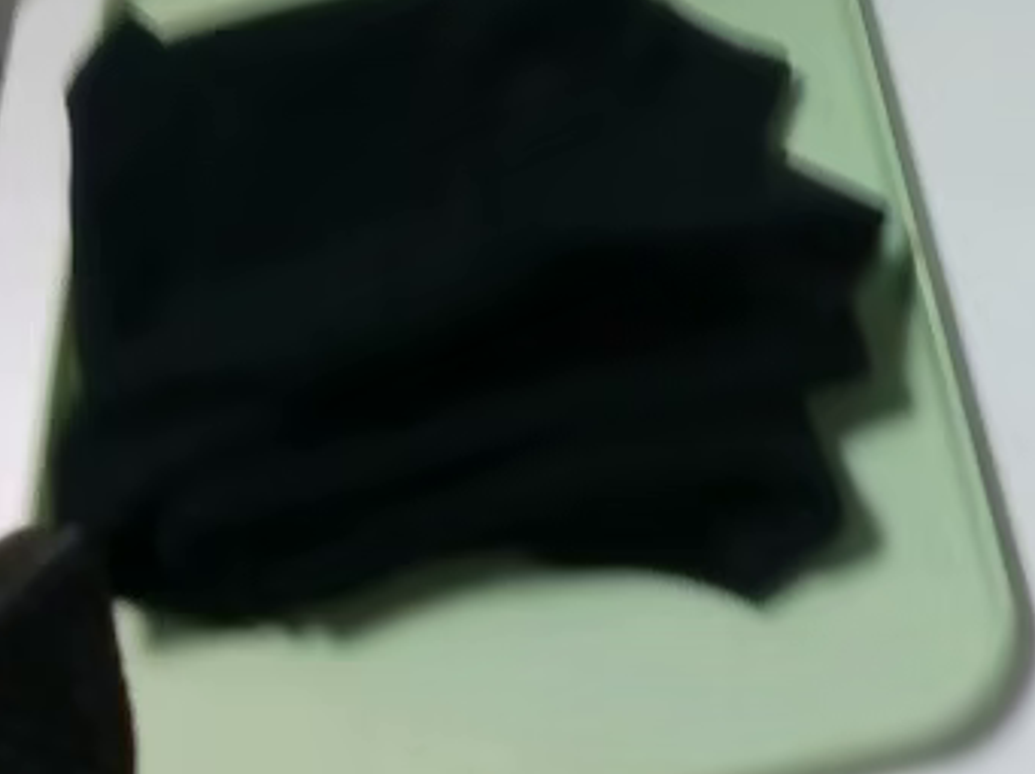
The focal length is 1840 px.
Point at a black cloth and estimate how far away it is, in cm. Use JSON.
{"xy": [456, 265], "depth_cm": 43.8}
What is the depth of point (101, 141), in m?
0.548
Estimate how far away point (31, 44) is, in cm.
64.6
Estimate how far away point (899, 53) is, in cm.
58.2
